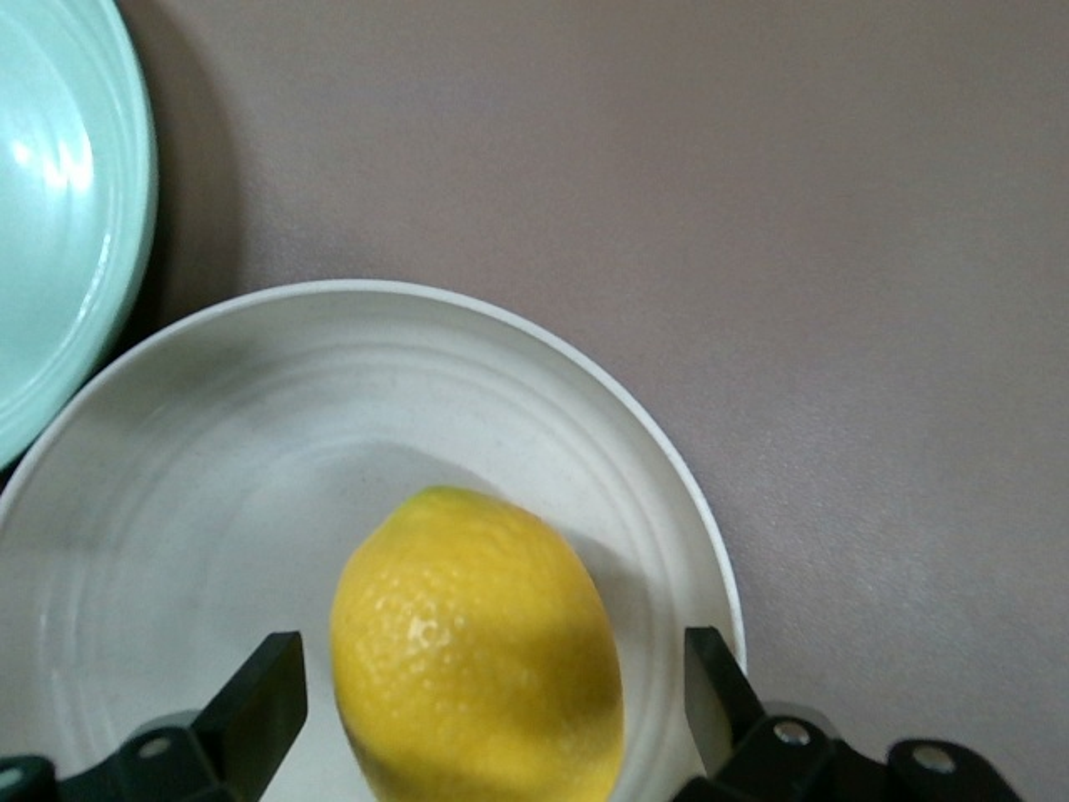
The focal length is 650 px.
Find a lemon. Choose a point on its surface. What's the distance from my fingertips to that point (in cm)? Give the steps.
Where the fingertips would meet: pixel (495, 639), depth: about 16.4 cm
Lemon: pixel (476, 665), depth: about 12.1 cm
Forward = object depth - fingertip depth = 12.1 - 16.4 = -4.3 cm
Right of the fingertips: about -0.1 cm
Down from the fingertips: about -1.0 cm
Distance = sqrt(forward^2 + right^2 + down^2) = sqrt((-4.3)^2 + (-0.1)^2 + (-1.0)^2) = 4.4 cm
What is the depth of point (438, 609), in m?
0.12
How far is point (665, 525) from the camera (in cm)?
17.1
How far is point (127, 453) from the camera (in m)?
0.17
